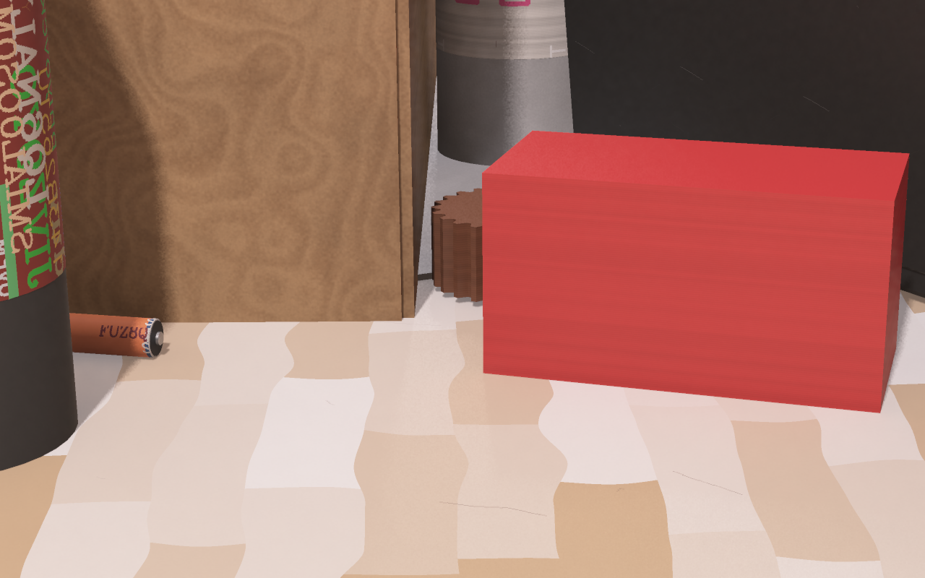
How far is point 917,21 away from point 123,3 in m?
0.213

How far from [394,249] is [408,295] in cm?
1.5

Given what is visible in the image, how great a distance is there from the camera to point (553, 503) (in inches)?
15.62

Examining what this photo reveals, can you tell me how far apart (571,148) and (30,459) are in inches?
6.33

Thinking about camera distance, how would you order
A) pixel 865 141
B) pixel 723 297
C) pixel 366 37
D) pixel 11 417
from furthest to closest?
pixel 865 141 > pixel 366 37 > pixel 723 297 > pixel 11 417

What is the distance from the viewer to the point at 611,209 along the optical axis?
44.9cm

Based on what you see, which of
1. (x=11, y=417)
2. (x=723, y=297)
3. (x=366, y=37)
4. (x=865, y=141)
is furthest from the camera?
(x=865, y=141)

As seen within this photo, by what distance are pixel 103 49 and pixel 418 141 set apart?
4.50 inches

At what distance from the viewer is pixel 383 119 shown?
0.495 m

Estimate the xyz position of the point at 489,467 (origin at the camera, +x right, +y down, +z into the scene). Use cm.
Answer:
(0.6, 4.1, 41.5)

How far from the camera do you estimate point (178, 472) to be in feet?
1.360

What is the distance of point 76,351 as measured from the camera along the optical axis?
488 mm

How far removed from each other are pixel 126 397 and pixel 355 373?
2.33 inches

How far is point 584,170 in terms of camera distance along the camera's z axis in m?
0.458

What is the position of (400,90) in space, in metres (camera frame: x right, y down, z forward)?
(-0.017, -0.054, 0.496)

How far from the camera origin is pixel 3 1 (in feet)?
1.284

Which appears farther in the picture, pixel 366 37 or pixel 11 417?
pixel 366 37

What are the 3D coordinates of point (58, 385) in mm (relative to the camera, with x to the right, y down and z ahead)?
(-95, 23, 426)

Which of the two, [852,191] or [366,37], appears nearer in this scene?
[852,191]

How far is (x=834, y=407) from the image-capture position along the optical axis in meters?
0.447

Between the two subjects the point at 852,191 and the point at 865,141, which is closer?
the point at 852,191

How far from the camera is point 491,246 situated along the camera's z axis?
462mm

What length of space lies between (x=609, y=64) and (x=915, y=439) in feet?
0.736
